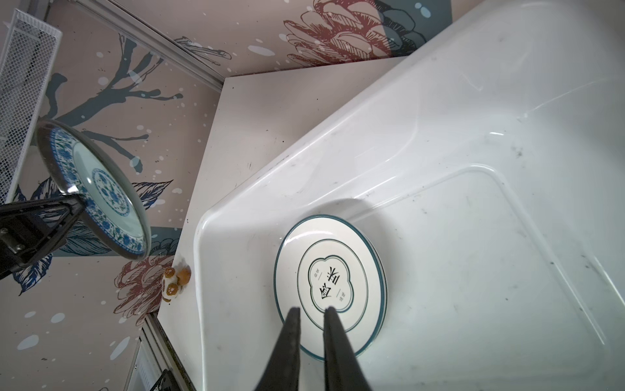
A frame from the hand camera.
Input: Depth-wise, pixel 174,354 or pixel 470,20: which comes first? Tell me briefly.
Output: Pixel 470,20.
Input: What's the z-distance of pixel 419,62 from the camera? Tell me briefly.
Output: 165 millimetres or so.
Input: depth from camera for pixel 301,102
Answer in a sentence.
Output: Its depth is about 445 millimetres.
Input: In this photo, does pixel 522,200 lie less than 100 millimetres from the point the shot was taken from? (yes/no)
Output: No
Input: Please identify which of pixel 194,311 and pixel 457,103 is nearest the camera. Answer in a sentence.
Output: Pixel 457,103 sits closer.
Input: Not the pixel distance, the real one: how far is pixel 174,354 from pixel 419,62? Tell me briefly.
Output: roughly 791 millimetres
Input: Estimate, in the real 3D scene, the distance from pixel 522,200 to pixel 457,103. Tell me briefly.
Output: Looks like 119 millimetres.
